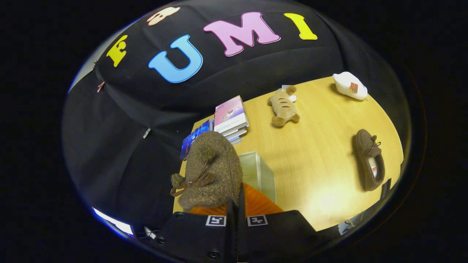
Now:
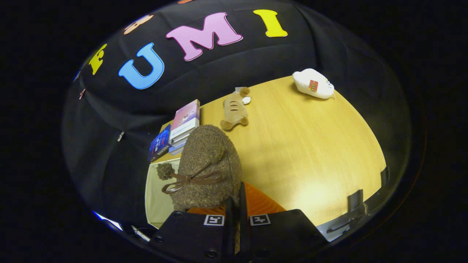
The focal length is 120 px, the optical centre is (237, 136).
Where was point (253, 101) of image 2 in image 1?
[299, 100]
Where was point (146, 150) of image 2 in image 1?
[176, 148]
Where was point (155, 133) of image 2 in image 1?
[185, 131]
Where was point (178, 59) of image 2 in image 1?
[218, 54]
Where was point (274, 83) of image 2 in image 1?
[313, 83]
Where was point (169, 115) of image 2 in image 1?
[201, 113]
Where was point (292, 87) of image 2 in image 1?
[332, 88]
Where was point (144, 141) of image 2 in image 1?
[173, 139]
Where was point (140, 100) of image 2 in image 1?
[173, 95]
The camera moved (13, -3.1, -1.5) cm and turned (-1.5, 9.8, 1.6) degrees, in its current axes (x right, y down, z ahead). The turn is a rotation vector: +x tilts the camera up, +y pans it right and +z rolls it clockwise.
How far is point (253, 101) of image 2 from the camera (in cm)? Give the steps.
Match in image 1: (299, 100)
Lens distortion: too large to triangulate
Depth ≈ 58.5 cm
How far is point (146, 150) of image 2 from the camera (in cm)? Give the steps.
Match in image 1: (176, 148)
Lens distortion: too large to triangulate
Depth ≈ 86.5 cm
